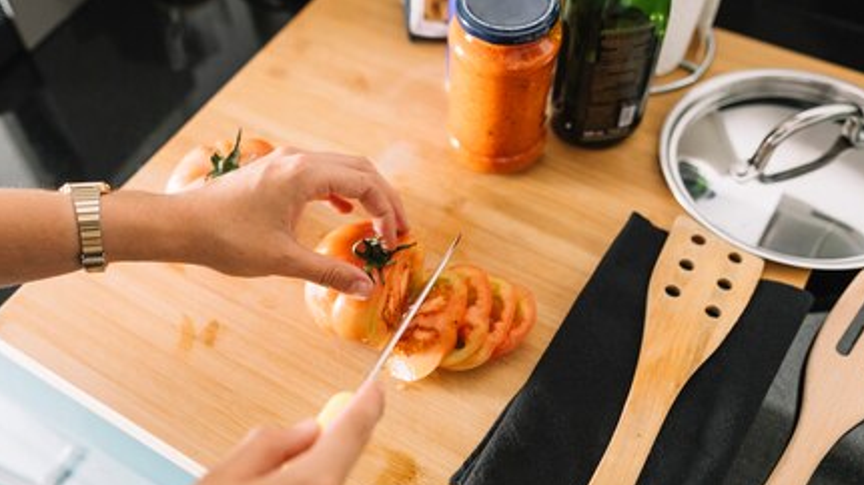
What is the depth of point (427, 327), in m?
0.726
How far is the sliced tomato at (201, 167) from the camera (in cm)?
86.1
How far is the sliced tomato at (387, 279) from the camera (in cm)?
75.6
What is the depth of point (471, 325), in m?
0.729
